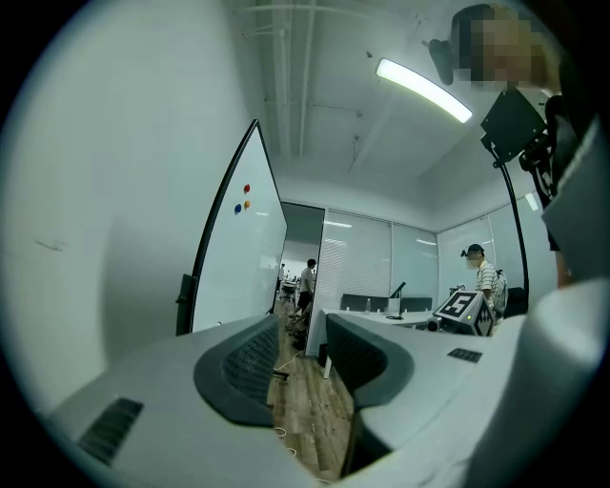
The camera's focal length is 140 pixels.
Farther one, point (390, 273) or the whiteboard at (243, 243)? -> point (390, 273)
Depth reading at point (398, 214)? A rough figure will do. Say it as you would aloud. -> two hundred twenty-six centimetres
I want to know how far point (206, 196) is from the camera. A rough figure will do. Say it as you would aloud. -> ninety-four centimetres
